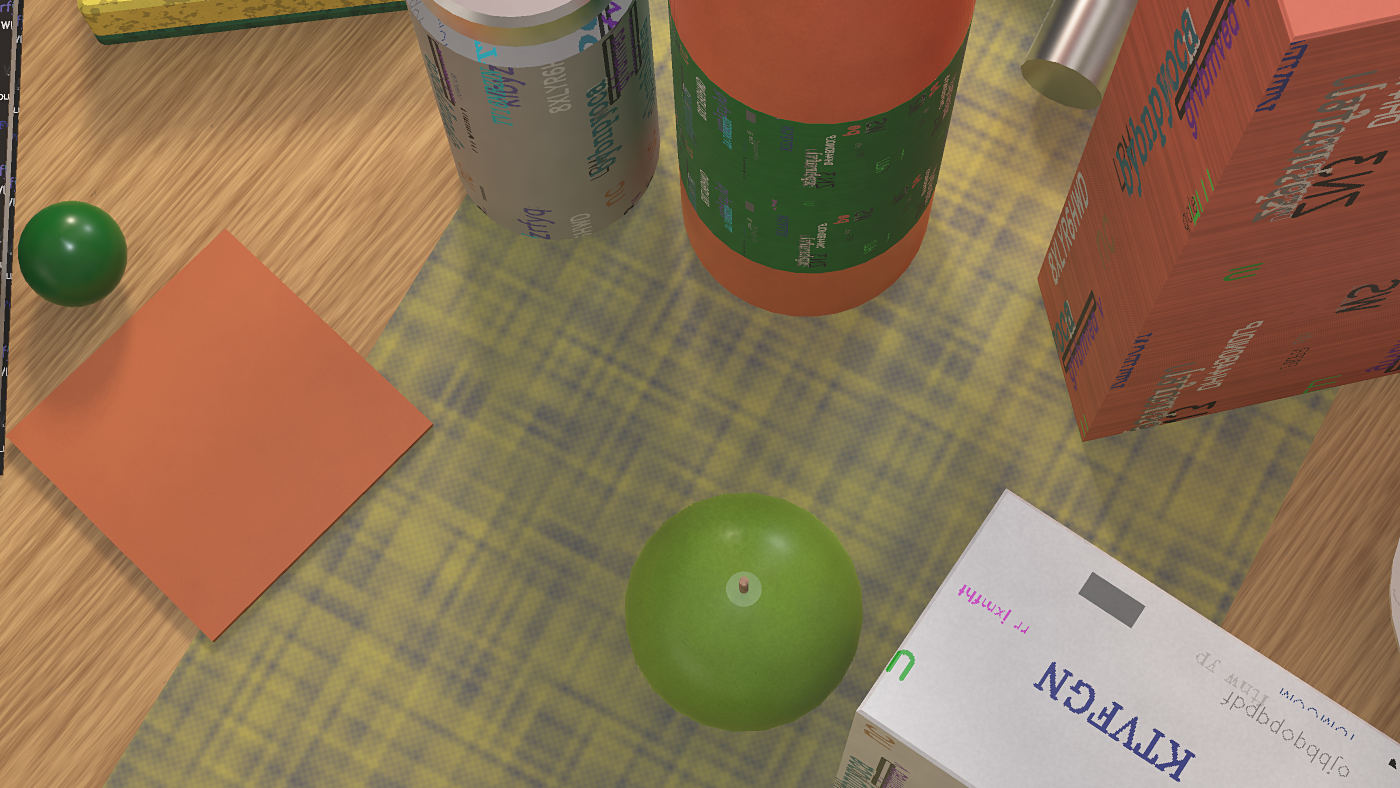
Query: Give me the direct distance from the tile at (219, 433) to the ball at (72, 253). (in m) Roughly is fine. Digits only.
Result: 0.07
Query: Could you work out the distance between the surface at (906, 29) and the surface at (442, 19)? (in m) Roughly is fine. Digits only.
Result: 0.12
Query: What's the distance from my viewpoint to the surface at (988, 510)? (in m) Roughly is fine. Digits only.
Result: 0.71
